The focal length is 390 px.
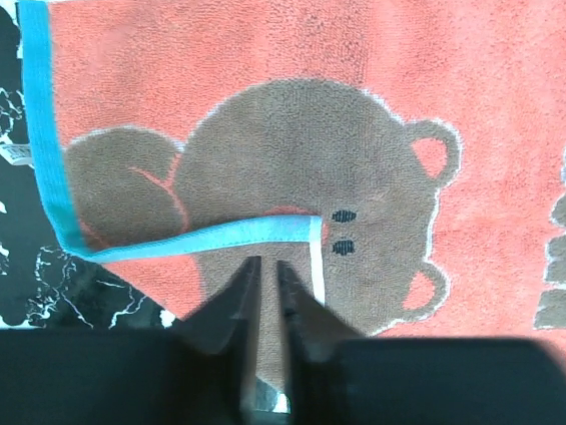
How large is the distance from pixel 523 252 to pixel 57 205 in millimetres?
257

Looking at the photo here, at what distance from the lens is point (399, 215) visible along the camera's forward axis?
8.49 inches

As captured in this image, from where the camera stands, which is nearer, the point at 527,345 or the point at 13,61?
the point at 527,345

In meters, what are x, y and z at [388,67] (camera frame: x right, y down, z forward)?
(0.051, -0.070, 0.191)

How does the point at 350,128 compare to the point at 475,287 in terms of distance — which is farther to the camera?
the point at 475,287

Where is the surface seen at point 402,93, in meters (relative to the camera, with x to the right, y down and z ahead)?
(0.059, -0.059, 0.196)

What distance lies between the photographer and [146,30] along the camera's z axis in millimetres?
181

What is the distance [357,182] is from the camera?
209 mm

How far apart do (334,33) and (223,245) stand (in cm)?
11.9

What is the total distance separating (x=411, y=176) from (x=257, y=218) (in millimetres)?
85

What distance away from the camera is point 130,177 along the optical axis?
20.3 cm

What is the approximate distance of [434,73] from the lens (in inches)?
7.58

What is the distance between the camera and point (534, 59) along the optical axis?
0.193 m

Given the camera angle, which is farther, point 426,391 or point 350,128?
point 350,128

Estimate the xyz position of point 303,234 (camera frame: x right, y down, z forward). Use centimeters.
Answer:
(1.1, 1.2, 21.2)

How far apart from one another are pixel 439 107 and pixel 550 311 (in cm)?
14.6

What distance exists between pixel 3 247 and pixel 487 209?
268 mm

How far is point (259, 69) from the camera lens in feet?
0.623

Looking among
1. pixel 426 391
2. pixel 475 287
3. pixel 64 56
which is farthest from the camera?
pixel 475 287

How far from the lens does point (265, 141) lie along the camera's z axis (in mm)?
201

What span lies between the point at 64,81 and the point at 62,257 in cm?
9.4

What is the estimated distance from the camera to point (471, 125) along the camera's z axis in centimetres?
20.3

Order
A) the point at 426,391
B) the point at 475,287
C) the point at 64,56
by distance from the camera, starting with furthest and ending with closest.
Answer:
the point at 475,287 > the point at 64,56 > the point at 426,391
